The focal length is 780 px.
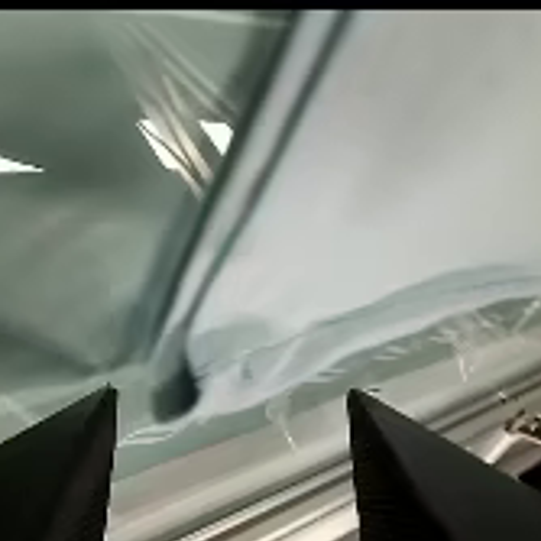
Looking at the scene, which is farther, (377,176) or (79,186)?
(377,176)

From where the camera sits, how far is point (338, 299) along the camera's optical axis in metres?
0.221

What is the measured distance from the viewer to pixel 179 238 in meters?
0.157

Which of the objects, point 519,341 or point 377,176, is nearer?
point 377,176

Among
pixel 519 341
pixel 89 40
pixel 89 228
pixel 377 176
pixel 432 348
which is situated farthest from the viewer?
pixel 519 341

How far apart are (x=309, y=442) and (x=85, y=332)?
0.150 meters

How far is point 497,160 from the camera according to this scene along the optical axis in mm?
221

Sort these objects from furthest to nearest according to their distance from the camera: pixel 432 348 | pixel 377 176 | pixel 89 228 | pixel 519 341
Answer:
pixel 519 341
pixel 432 348
pixel 377 176
pixel 89 228

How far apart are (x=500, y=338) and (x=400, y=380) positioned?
0.069 m

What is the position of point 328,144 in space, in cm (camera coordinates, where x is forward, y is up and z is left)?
(16.6, 2.7, -1.2)

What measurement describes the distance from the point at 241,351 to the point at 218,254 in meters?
0.046

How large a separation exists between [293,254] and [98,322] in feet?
0.170

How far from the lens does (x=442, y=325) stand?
289mm

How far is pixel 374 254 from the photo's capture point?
215mm

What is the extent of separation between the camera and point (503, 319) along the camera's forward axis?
12.99 inches

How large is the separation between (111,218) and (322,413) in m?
0.157

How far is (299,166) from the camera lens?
0.165 metres

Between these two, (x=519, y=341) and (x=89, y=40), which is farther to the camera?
(x=519, y=341)

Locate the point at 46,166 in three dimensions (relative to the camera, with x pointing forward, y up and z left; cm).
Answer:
(12.4, 1.7, 3.6)

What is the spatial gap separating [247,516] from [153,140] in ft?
0.699

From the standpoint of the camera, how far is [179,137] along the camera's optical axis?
13.8 cm

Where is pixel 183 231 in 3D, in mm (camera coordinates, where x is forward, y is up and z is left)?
(156, 8, 18)

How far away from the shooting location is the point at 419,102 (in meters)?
0.177
